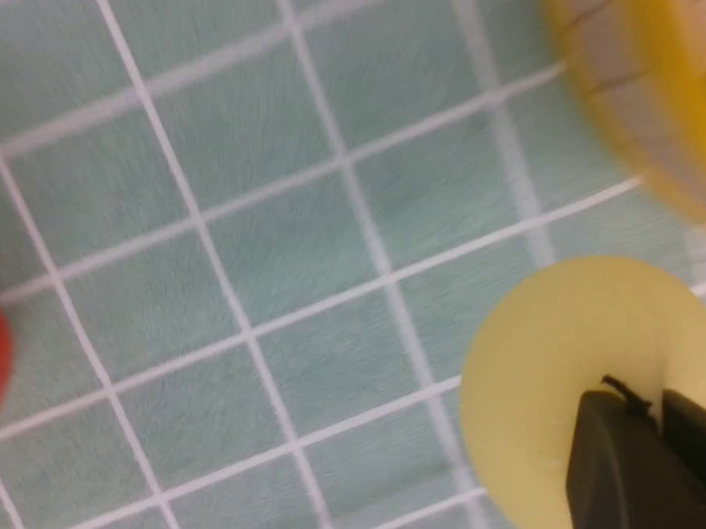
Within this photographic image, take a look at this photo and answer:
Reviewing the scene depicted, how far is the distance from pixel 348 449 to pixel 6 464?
108 millimetres

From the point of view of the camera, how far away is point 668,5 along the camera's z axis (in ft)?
0.46

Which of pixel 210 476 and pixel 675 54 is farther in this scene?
pixel 210 476

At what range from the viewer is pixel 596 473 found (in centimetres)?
9.7

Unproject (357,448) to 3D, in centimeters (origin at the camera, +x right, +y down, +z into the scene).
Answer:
(0.1, 5.9, 22.5)

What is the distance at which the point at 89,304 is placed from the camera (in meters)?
0.21

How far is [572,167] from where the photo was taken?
0.21 m

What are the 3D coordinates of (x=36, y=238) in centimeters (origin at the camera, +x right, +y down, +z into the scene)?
(-9.3, -0.8, 20.9)

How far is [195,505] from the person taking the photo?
0.23 metres

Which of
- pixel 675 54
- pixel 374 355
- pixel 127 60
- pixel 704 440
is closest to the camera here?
pixel 704 440

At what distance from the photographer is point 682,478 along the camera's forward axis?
3.37 inches

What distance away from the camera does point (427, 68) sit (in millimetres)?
199

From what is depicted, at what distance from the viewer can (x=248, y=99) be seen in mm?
201

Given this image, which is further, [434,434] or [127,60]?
[434,434]

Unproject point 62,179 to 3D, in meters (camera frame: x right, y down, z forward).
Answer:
(-0.084, -0.025, 0.205)

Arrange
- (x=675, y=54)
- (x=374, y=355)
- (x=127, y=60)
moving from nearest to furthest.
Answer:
(x=675, y=54) < (x=127, y=60) < (x=374, y=355)

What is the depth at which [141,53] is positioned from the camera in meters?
0.20

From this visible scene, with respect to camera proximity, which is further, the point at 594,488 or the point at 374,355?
the point at 374,355

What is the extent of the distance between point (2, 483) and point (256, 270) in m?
0.11

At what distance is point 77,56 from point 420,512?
0.567ft

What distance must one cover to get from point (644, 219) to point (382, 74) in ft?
0.29

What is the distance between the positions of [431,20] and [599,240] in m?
0.08

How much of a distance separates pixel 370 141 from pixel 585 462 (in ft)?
0.40
